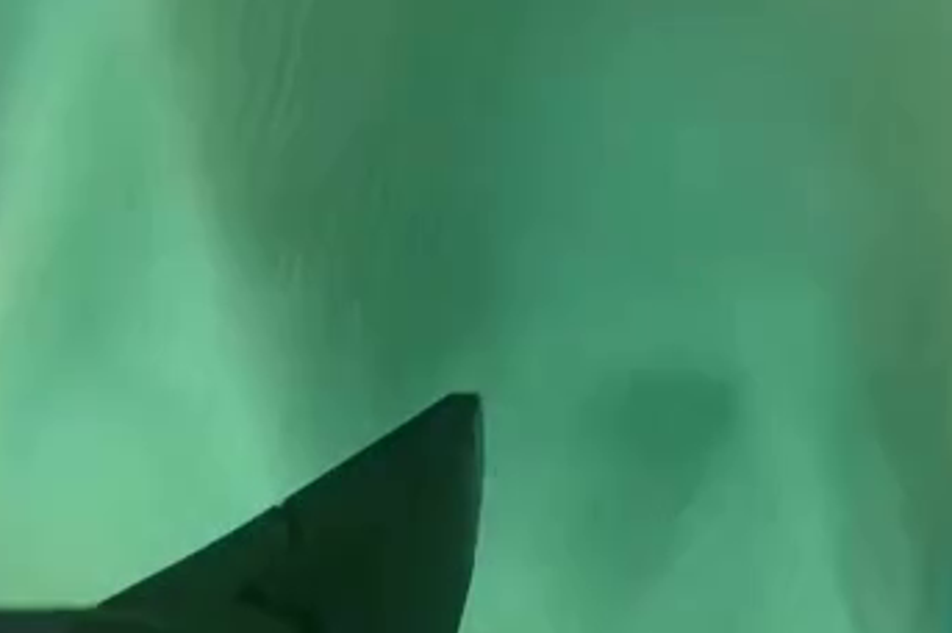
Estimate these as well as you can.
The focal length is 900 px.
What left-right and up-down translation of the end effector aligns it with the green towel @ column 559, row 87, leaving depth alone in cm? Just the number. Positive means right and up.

(-1.7, 2.5)

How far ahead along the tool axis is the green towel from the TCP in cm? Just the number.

9.5

